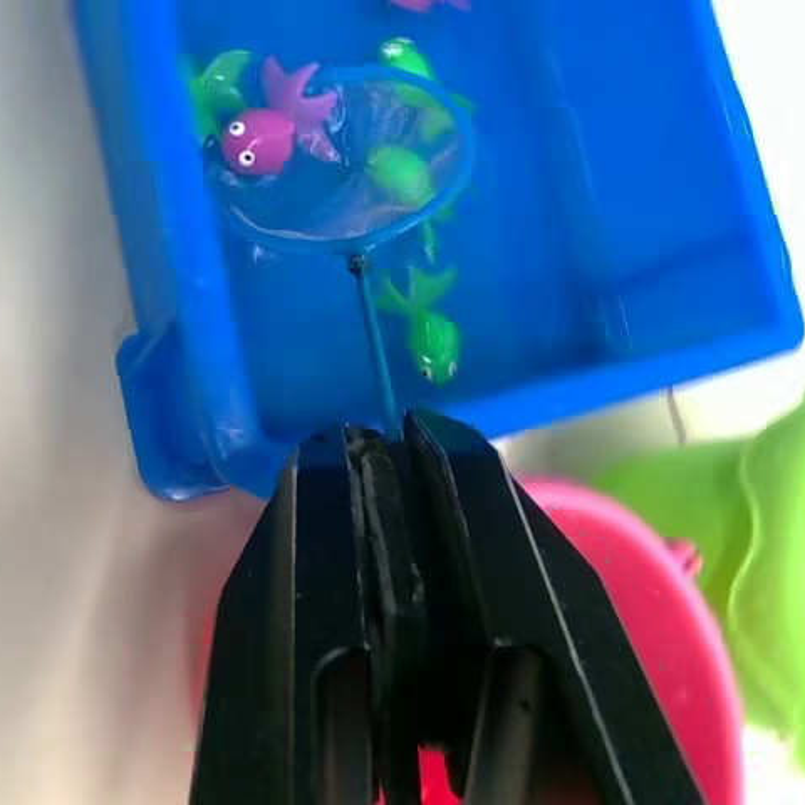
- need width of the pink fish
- roughly 2.2 cm
